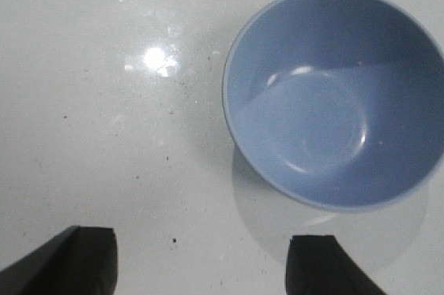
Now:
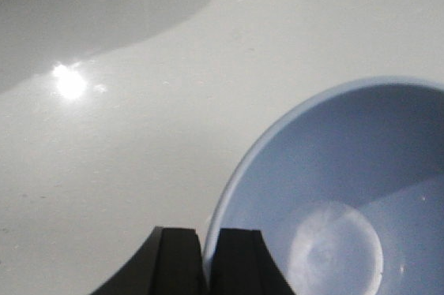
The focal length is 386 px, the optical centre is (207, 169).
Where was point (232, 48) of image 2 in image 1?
out of view
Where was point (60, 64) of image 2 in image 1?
out of view
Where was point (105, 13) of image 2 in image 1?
out of view
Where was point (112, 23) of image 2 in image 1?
out of view
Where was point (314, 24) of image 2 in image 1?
out of view
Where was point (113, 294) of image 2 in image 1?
on the gripper
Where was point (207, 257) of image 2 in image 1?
on the gripper
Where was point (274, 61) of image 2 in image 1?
out of view
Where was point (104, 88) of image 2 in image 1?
out of view
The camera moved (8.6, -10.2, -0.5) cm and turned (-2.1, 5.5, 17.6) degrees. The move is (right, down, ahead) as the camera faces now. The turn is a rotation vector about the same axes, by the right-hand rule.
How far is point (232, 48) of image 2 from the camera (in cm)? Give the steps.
Match in image 1: out of view, so can't triangulate
Estimated depth ≈ 32.2 cm
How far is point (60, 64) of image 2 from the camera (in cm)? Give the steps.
Match in image 1: out of view, so can't triangulate
Estimated depth ≈ 31.2 cm
